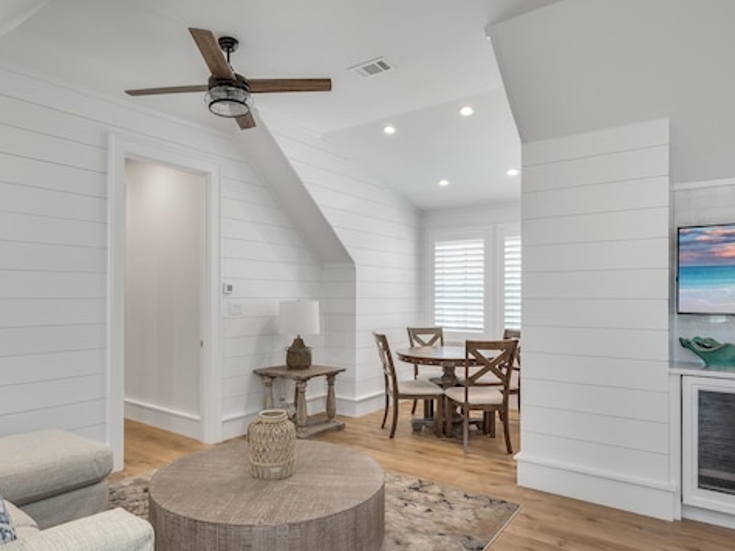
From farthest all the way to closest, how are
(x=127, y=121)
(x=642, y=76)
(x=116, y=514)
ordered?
(x=127, y=121) > (x=642, y=76) > (x=116, y=514)

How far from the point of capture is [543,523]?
9.81 ft

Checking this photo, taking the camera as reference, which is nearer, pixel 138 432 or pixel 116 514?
pixel 116 514

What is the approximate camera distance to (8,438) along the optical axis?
8.86 ft

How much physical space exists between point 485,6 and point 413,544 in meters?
2.82

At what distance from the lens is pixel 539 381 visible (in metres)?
3.55

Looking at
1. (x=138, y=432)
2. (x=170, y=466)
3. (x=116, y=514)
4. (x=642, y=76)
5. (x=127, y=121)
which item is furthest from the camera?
(x=138, y=432)

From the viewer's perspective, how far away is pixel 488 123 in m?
4.63

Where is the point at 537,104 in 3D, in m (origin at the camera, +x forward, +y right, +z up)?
(3.35, 1.06, 1.07)

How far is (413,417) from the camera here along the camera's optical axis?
17.8 ft

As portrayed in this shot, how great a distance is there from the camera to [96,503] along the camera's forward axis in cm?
262

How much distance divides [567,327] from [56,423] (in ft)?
11.2

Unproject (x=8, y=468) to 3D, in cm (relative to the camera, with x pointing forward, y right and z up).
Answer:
(227, -167, -90)

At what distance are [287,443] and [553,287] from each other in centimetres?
206

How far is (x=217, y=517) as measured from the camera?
81.0 inches

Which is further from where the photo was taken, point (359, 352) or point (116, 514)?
point (359, 352)

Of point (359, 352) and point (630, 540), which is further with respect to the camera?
point (359, 352)

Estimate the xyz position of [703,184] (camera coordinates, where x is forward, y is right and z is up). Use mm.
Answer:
(3494, 2143, 578)

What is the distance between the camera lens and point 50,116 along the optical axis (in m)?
3.30

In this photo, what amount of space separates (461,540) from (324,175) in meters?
3.40

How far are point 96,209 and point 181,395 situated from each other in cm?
194

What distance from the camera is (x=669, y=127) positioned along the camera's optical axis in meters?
3.21

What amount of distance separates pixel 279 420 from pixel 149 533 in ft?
3.68
